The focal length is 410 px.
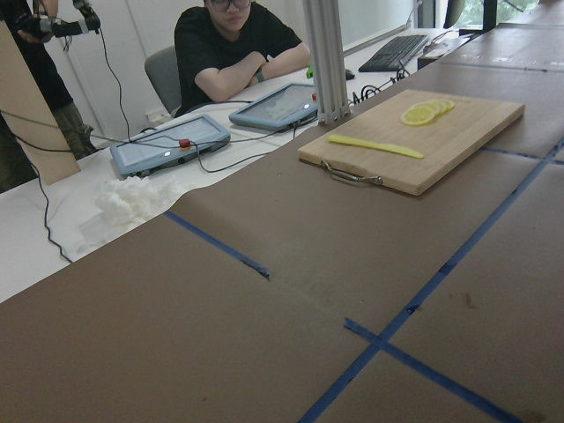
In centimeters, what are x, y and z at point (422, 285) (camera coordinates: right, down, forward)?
(14.5, 7.4, 42.5)

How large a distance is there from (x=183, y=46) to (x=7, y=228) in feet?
2.850

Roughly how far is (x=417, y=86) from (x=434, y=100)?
159 mm

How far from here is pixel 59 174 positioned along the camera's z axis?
1.081 metres

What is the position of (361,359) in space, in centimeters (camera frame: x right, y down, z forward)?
(7.1, 13.0, 36.5)

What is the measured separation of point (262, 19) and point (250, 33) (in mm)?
80

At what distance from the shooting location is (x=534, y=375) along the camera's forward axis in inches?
12.77

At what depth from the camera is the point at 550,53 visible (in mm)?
957

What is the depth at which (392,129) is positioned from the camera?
2.308ft

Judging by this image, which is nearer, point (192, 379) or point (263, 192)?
point (192, 379)

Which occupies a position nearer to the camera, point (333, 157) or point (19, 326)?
point (19, 326)

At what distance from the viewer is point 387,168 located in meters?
0.595

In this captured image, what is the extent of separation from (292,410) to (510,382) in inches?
6.91

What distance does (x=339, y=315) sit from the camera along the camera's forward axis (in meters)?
0.410

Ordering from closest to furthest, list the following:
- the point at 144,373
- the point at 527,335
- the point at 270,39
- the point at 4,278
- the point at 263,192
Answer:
the point at 527,335
the point at 144,373
the point at 263,192
the point at 4,278
the point at 270,39

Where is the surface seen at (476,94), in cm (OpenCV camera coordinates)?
(38.7, -23.8, 81.8)

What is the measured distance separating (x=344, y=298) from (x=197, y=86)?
48.63 inches

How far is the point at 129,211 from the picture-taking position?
0.775 meters

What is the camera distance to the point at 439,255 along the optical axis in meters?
0.457

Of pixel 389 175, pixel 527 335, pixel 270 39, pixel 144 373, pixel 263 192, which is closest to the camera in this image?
pixel 527 335

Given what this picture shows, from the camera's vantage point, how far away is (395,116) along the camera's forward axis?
2.454 feet

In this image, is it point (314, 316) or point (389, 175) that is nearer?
point (314, 316)

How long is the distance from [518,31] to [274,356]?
121.4 cm
